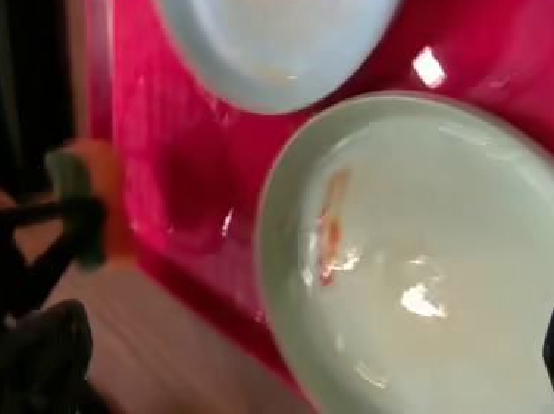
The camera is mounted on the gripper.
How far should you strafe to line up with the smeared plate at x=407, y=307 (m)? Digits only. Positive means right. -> 0.044
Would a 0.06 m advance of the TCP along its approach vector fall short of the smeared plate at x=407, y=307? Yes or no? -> Yes
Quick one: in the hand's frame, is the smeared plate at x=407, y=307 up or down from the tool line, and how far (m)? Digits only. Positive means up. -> -0.096
